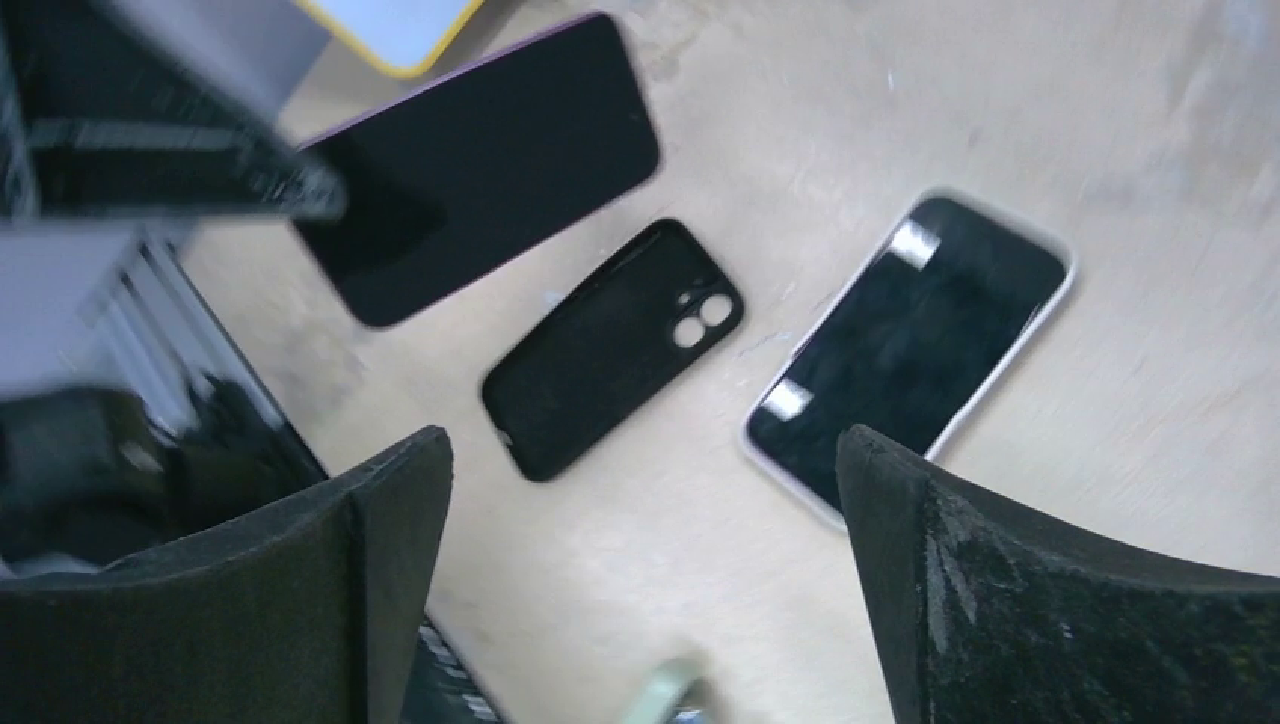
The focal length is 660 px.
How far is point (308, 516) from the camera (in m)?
0.09
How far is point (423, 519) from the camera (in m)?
0.13
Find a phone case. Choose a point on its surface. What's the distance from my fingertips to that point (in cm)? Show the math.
Where the fingertips would meet: pixel (645, 439), depth ≈ 15.0 cm
Phone case: pixel (598, 358), depth ≈ 36.0 cm
Ahead = object depth - fingertip depth = 36.0 - 15.0 = 21.0 cm
Right of the fingertips ≈ -2.8 cm
Down from the fingertips ≈ -2.3 cm
Straight-line distance = √(ahead² + right² + down²) = √(21.0² + (-2.8)² + (-2.3)²) = 21.3 cm
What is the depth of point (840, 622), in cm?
28.1
